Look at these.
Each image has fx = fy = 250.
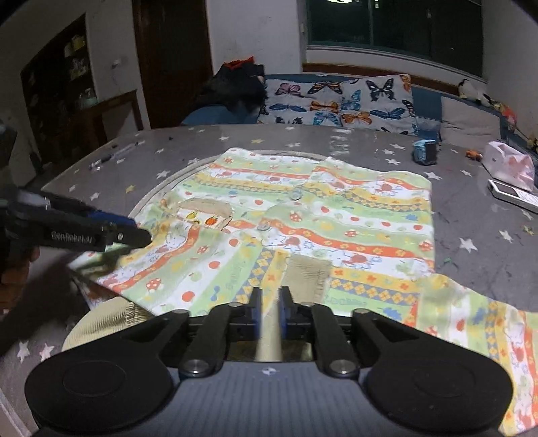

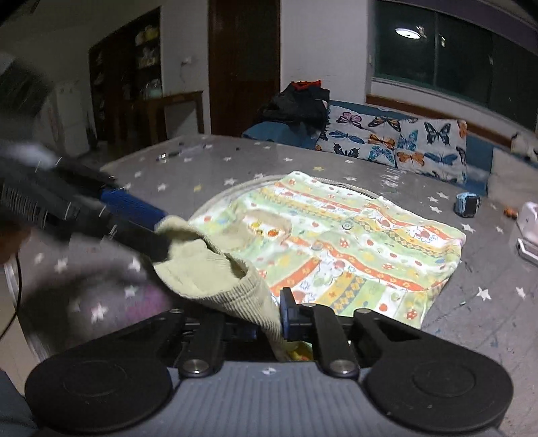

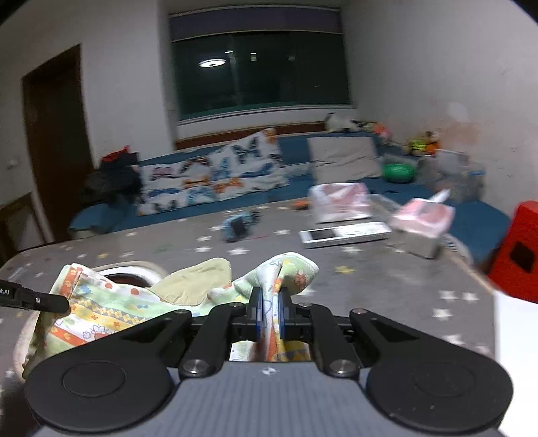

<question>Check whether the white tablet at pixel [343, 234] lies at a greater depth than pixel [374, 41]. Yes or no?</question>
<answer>No</answer>
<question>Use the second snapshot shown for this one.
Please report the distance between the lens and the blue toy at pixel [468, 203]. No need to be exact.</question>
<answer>35 centimeters</answer>
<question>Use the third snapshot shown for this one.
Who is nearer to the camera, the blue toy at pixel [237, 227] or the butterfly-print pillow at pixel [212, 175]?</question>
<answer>The blue toy</answer>
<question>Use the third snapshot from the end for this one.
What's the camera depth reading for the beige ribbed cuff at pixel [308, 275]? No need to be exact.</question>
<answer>19 centimeters</answer>
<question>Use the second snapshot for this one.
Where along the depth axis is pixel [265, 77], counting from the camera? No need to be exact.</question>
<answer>211 centimeters</answer>
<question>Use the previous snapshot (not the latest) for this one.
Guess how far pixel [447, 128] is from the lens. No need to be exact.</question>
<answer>139 centimeters</answer>
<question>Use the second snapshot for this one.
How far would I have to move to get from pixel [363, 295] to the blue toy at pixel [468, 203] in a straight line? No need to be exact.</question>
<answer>33 centimeters</answer>
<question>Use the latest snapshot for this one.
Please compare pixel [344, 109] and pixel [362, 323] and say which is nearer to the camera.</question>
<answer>Pixel [362, 323]</answer>
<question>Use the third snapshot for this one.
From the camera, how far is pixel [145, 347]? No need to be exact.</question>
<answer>6 centimeters</answer>
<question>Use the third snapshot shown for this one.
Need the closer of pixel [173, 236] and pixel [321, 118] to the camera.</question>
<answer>Pixel [173, 236]</answer>
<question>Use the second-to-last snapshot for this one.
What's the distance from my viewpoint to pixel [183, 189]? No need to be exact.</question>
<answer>43 centimeters</answer>
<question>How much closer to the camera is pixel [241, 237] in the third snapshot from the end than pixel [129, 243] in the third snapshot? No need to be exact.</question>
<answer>30 centimeters</answer>
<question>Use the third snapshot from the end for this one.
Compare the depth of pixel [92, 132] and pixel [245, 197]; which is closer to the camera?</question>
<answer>Pixel [245, 197]</answer>
